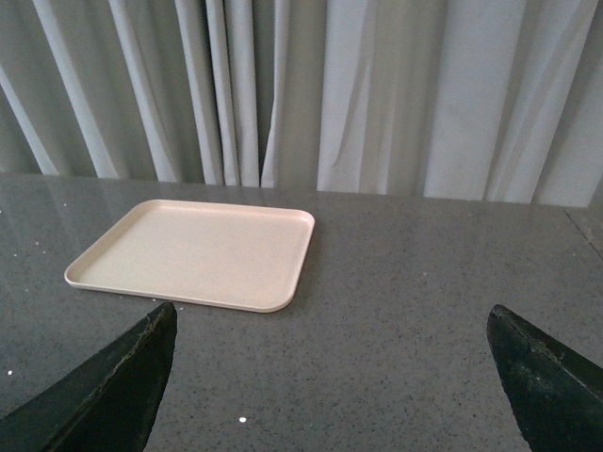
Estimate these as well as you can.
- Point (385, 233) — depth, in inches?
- around 22.9 inches
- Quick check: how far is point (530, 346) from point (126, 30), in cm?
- around 67.9 centimetres
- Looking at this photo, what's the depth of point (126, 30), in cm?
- around 57.6 centimetres
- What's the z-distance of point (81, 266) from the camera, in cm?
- around 51.3 centimetres
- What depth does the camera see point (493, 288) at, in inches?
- around 18.4 inches
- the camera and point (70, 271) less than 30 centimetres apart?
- no
